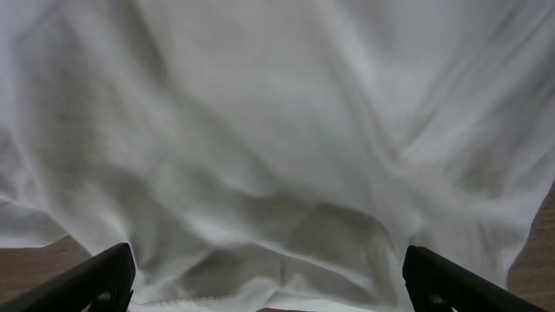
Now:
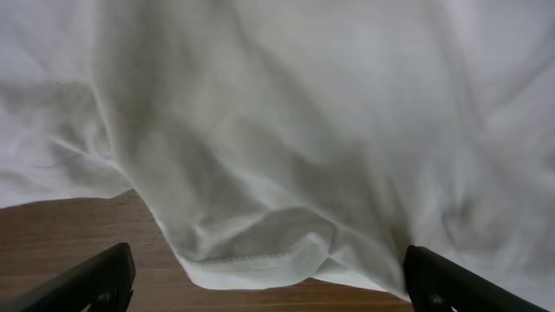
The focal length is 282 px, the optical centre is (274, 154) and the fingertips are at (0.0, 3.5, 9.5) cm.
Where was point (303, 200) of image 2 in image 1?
[249, 235]
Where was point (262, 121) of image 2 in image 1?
[199, 162]
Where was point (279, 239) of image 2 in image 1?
[225, 279]
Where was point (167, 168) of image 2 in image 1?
[106, 213]
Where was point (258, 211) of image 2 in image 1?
[203, 249]
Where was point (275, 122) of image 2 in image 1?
[211, 162]
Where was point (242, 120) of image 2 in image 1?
[180, 163]
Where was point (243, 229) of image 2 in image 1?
[188, 268]
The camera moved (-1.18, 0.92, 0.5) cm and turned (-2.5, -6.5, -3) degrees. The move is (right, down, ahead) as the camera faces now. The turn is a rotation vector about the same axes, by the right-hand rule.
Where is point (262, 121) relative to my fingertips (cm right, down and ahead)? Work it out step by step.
In image 1: (199, 162)
Lens distortion: small
Corrected for the turn = (199, 162) rotated by (2.5, 6.5, 3) degrees = (232, 147)
Shift in x = 232 - 262 = -30 px
Pixels from centre = 232 - 274 = -42 px
Depth = (focal length × move right - pixels from centre × move ahead) / shift = (282 × (-1.18) - (-42) × 0.5) / (-30) = (-332.76 - (-21)) / (-30) = -311.76 / (-30) = 10.4 cm
Right of the camera = (x - centre x) × depth / focal length = (262 - 274) × 10.4 / 282 = -0.4 cm
Down from the camera = (y - centre y) × depth / focal length = (121 - 154) × 10.4 / 282 = -1.2 cm
Offset = (right, down, depth) - fingertips = (-0.4, -1.2, 10.4) - (0.0, 3.5, 9.5) = (-0.4, -4.7, 0.9) cm
Is that point where the fingertips would close? no
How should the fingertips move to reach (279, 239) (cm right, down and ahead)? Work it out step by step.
In image 1: (225, 279)
Lens distortion: small
Corrected for the turn = (225, 279) rotated by (2.5, 6.5, 3) degrees = (252, 261)
Shift in x = 252 - 279 = -27 px
Pixels from centre = 252 - 274 = -22 px
Depth = (focal length × move right - pixels from centre × move ahead) / shift = (282 × (-1.18) - (-22) × 0.5) / (-27) = (-332.76 - (-11)) / (-27) = -321.76 / (-27) = 11.9 cm
Right of the camera = (x - centre x) × depth / focal length = (279 - 274) × 11.9 / 282 = 0.2 cm
Down from the camera = (y - centre y) × depth / focal length = (239 - 154) × 11.9 / 282 = 3.6 cm
Offset = (right, down, depth) - fingertips = (0.2, 3.6, 11.9) - (0.0, 3.5, 9.5) = (0.2, 0.1, 2.4) cm
Is that point where the fingertips would close? no
